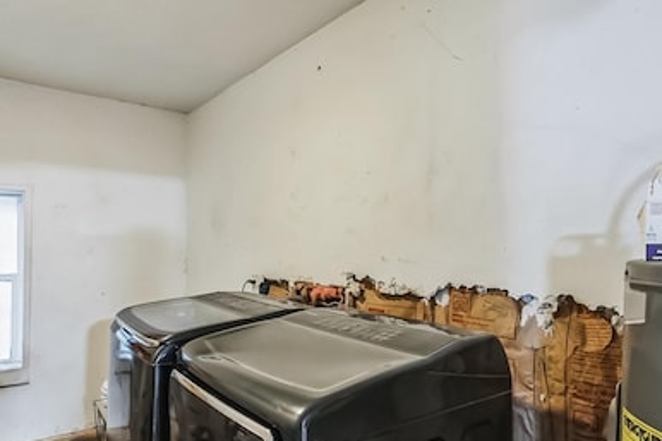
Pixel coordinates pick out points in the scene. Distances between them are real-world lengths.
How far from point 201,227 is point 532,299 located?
244 centimetres

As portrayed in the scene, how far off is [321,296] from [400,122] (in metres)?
0.78

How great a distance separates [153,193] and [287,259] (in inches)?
61.1

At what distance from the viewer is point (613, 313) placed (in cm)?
121

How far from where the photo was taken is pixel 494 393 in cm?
109

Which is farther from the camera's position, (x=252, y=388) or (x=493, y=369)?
(x=493, y=369)

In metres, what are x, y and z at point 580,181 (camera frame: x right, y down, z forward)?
(0.66, -0.10, 1.29)

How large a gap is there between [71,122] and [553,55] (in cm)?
293

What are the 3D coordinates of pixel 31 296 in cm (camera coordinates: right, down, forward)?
(-201, 51, 282)

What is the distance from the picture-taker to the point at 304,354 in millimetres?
1041

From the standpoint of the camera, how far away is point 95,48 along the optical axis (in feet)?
7.77

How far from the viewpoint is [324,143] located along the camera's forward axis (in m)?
2.15

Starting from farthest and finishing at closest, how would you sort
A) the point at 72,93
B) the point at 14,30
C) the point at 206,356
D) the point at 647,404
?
1. the point at 72,93
2. the point at 14,30
3. the point at 206,356
4. the point at 647,404

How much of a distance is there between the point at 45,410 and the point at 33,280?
0.89 meters

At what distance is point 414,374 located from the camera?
2.98ft

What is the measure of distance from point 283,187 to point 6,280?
6.70ft

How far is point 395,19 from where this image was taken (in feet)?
5.99

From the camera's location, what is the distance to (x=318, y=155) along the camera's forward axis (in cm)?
218

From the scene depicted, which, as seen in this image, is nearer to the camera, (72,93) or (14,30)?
(14,30)

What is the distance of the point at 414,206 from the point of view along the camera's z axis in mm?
1715

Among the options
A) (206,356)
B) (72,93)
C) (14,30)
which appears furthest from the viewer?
(72,93)

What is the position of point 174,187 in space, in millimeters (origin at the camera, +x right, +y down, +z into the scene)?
(-1239, -249, 3447)

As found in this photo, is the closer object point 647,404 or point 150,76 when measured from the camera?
point 647,404
